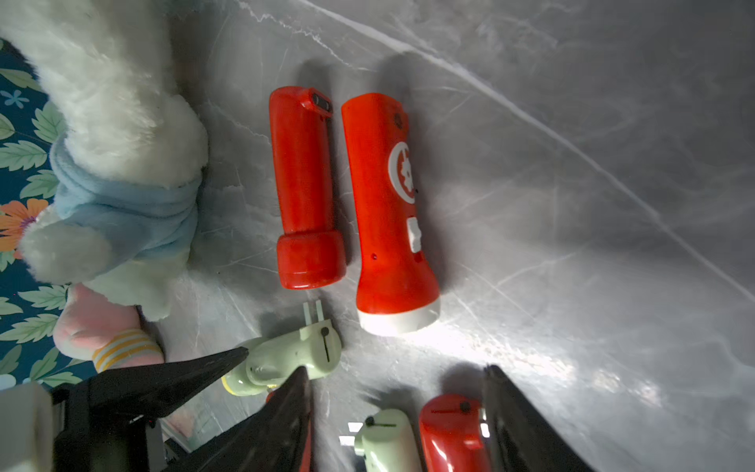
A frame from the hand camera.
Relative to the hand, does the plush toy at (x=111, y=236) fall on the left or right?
Left
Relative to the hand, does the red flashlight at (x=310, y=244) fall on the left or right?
Left
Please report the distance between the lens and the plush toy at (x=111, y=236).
Approximately 19.9 centimeters
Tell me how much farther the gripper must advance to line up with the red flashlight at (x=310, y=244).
Approximately 8.5 centimeters
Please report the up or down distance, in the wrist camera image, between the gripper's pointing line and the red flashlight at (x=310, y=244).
Up: 0.4 centimeters
